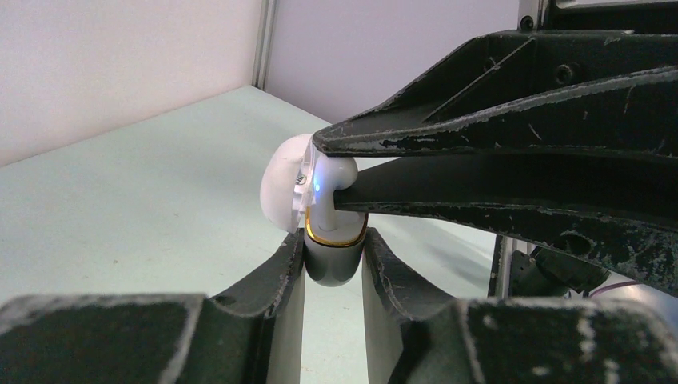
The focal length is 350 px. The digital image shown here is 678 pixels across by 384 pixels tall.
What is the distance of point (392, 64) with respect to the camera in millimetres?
801

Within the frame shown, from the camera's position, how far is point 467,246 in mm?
640

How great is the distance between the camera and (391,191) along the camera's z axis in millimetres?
113

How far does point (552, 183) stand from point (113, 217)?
0.530 m

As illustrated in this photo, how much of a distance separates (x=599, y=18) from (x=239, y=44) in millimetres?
852

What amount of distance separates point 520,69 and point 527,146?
38 mm

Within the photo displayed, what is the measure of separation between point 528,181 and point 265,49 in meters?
0.926

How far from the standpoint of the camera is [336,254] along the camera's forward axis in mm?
119

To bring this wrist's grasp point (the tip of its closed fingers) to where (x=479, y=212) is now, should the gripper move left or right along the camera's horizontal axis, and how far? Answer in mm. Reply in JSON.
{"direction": "right", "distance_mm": 44}

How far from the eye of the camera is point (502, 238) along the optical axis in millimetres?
694

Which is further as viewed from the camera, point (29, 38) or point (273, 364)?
point (29, 38)

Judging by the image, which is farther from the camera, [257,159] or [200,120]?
[200,120]

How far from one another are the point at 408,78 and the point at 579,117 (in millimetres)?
766

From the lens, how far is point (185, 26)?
0.669 m

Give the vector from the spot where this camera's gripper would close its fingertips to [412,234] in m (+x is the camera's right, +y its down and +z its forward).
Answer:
(0.129, 0.056, 0.475)

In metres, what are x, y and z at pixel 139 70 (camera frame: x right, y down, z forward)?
(-0.369, -0.222, 0.623)

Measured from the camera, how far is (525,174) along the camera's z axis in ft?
0.348

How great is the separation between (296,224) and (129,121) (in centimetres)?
67.1

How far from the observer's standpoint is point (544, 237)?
10.2 centimetres

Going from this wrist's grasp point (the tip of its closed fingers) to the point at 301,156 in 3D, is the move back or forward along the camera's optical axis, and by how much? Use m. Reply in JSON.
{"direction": "back", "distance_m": 0.025}

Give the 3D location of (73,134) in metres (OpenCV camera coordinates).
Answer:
(-0.443, -0.095, 0.563)

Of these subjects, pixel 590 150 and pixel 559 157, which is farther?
pixel 559 157

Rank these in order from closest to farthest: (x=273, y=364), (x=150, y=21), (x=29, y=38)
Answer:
(x=273, y=364)
(x=29, y=38)
(x=150, y=21)

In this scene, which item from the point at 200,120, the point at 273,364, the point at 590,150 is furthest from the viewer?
the point at 200,120

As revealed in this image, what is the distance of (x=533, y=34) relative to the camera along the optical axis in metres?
0.113

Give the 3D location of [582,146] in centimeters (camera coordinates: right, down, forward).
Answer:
(6.0, -1.2, 8.5)

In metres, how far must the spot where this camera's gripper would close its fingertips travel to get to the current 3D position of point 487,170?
0.067
